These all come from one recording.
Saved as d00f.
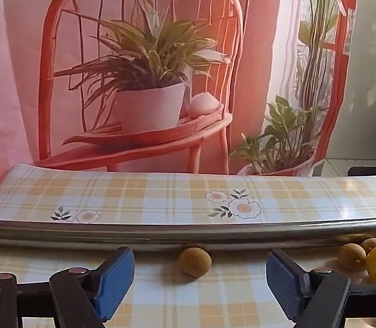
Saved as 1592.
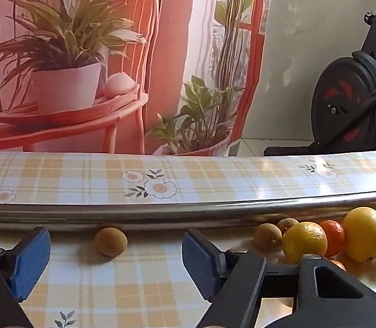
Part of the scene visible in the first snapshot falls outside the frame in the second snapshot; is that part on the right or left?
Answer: left
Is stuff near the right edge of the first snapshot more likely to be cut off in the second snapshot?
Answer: no
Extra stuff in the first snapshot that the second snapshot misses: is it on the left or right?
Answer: left
